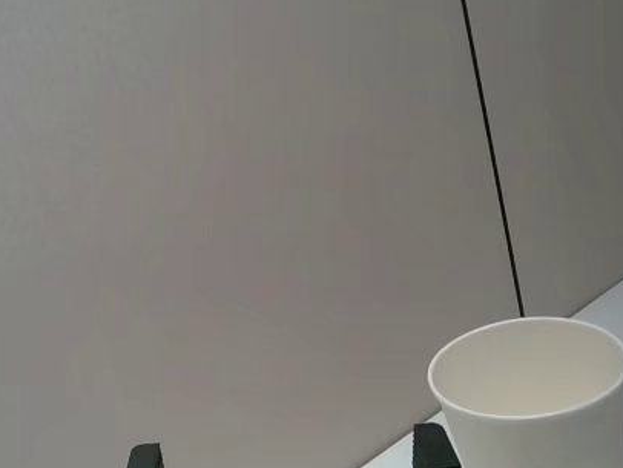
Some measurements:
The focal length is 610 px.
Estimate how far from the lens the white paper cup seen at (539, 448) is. 244 mm.
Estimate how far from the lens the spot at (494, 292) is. 477 mm.
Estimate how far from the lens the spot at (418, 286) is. 432 mm.
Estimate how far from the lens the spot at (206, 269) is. 339 mm.
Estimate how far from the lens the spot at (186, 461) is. 339 mm.
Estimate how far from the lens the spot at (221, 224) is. 342 mm.
